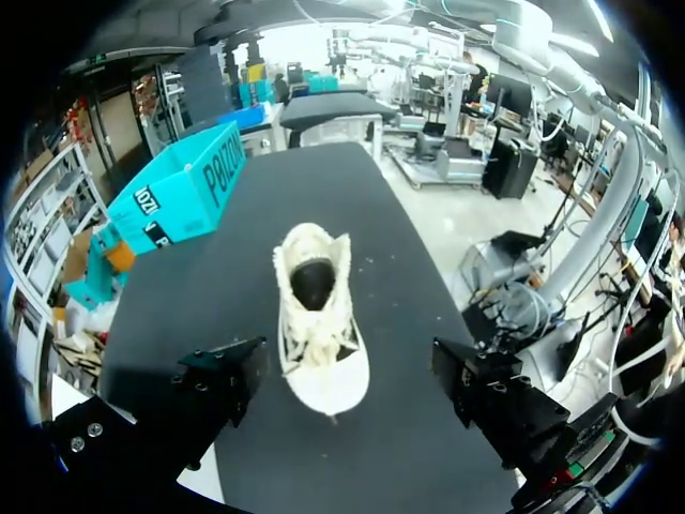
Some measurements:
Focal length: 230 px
depth offset pixel (193, 281) relative to the shoe at pixel (319, 320) (centimetres) = 13
pixel (233, 321) z distance from camera (centimetres) = 29
foreground pick, pixel (171, 306) vs pixel (528, 180) = pixel (171, 306)
